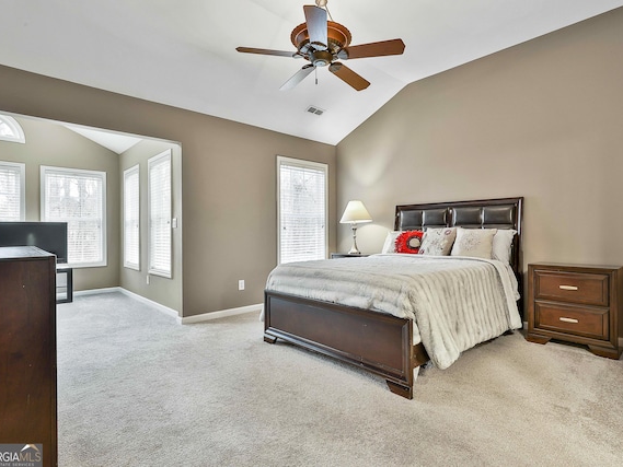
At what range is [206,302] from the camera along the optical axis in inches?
171

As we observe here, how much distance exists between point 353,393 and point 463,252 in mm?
2065

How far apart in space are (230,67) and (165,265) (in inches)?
102

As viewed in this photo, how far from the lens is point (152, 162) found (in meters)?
5.13

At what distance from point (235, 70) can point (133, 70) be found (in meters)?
0.99

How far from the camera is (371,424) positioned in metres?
1.92

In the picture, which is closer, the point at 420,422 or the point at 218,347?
the point at 420,422

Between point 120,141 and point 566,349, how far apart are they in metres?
6.57

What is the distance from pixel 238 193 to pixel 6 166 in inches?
147

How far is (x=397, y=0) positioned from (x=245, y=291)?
3.65 m

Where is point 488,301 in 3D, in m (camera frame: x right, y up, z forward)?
(1.52, -0.58, 2.95)

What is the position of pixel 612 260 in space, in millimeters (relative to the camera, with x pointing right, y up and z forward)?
(2768, -252, 3136)

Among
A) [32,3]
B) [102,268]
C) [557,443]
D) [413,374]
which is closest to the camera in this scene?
[557,443]

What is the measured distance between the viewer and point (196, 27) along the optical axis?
3126 millimetres

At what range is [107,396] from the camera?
7.73ft

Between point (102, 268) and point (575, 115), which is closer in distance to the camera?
point (575, 115)

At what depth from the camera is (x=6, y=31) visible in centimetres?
287

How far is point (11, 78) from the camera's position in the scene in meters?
3.14

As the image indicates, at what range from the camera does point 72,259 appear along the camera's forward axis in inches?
237

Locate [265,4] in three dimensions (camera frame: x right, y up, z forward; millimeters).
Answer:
(-384, 1928, 2978)

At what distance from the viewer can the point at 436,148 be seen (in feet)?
14.7

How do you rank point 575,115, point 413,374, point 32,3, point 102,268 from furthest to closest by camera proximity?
point 102,268 → point 575,115 → point 32,3 → point 413,374

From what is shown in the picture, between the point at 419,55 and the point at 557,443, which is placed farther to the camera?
the point at 419,55
